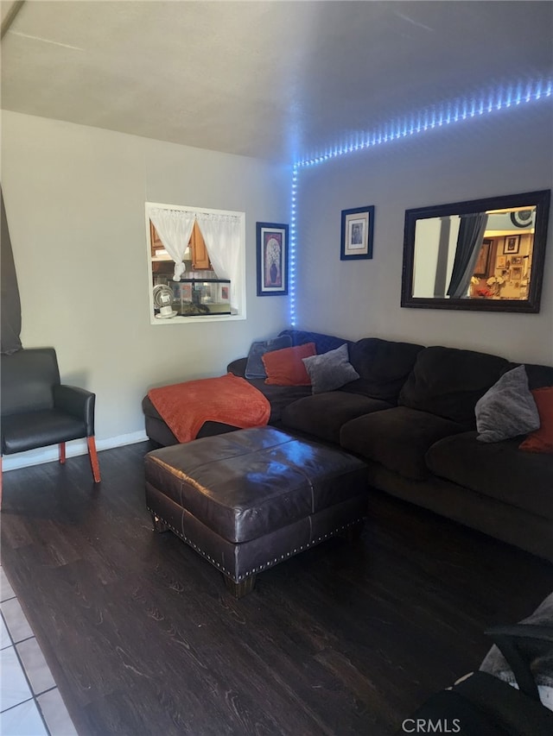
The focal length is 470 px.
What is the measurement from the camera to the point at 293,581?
217 cm

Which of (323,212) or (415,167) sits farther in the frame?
(323,212)

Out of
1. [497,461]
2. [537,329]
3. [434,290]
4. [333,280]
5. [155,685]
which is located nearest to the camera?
[155,685]

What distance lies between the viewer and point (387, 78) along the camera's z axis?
2633mm

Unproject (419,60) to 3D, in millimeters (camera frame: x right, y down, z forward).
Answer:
(738, -1588, 2404)

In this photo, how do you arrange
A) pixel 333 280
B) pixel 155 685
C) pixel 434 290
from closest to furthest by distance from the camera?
pixel 155 685 → pixel 434 290 → pixel 333 280

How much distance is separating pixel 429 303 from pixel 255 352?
160cm

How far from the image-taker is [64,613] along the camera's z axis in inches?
77.2

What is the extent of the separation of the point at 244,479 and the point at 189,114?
8.24 ft

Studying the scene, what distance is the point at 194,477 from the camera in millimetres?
2221

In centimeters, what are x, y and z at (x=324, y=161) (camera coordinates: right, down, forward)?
(46, -196, 443)

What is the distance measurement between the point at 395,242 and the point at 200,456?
8.28 ft

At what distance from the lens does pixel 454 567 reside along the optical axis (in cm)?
228

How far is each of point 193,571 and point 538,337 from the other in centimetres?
256

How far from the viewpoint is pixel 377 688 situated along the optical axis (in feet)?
5.25

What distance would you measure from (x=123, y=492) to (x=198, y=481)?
1130mm

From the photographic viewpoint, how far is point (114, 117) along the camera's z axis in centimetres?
325

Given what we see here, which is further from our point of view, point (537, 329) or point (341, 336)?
point (341, 336)

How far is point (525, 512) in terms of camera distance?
2283mm

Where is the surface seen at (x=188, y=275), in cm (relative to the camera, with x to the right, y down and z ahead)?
(-82, -86, 433)

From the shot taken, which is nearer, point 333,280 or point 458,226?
point 458,226

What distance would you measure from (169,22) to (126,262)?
2.01 meters

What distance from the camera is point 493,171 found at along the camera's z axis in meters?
3.19
